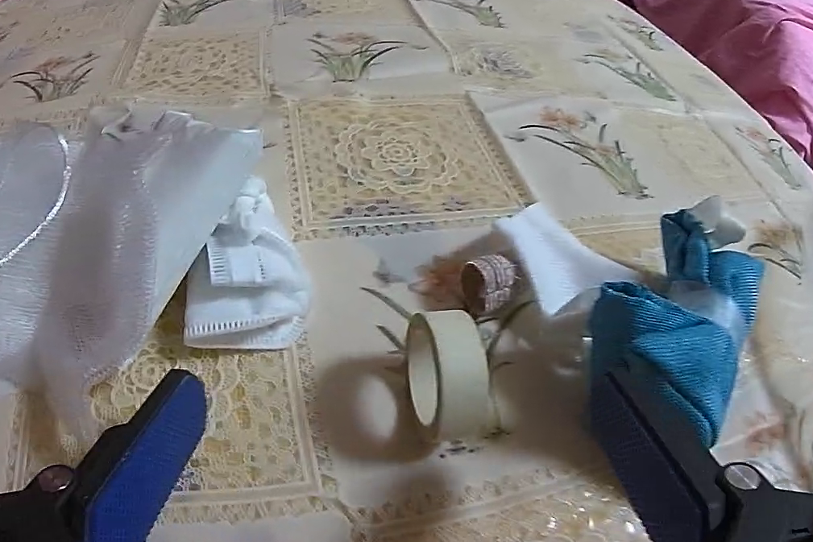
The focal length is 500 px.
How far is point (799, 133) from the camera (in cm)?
78.7
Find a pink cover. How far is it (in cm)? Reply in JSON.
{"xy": [807, 88], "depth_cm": 76.0}
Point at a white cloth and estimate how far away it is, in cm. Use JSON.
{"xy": [247, 285], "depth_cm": 14.1}
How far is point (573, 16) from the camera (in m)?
0.42
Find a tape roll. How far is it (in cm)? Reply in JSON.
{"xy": [449, 387], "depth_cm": 11.9}
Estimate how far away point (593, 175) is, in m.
0.24
